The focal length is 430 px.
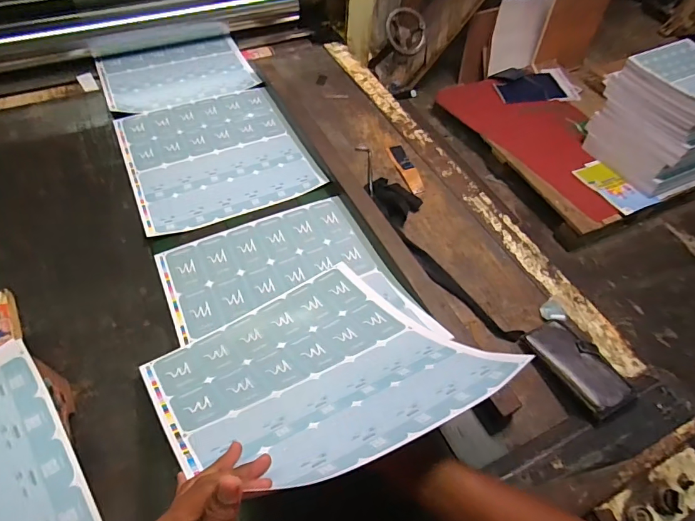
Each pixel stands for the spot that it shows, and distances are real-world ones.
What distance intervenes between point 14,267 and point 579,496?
3.008 ft

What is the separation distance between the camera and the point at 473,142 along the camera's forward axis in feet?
7.30

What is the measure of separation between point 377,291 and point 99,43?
39.70 inches

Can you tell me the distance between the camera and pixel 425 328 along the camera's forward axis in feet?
2.07

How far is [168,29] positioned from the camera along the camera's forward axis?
1.17 m

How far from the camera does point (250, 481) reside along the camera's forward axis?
331 mm

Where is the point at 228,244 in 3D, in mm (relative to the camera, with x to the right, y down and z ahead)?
(-216, -29, 776)

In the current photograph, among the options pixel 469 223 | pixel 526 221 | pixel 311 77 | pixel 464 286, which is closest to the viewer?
pixel 464 286

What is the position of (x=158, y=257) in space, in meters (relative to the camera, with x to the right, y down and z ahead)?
(-0.333, -0.005, 0.755)

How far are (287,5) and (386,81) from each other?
1483 millimetres

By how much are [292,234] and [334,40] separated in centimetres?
78.2

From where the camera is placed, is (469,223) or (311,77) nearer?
(469,223)

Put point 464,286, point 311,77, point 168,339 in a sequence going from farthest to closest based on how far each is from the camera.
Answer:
point 311,77
point 464,286
point 168,339

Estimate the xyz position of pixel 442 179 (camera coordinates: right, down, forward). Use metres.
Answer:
(0.203, -0.173, 0.916)

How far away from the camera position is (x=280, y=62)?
1.14 metres

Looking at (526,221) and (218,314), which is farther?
(526,221)

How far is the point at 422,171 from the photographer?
3.033 feet

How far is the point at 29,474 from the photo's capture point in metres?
0.41

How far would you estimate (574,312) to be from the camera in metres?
0.73

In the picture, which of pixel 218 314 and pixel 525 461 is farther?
pixel 218 314

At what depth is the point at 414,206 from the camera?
2.757 ft

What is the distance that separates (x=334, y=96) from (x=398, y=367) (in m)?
0.77

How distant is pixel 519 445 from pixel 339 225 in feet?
1.53
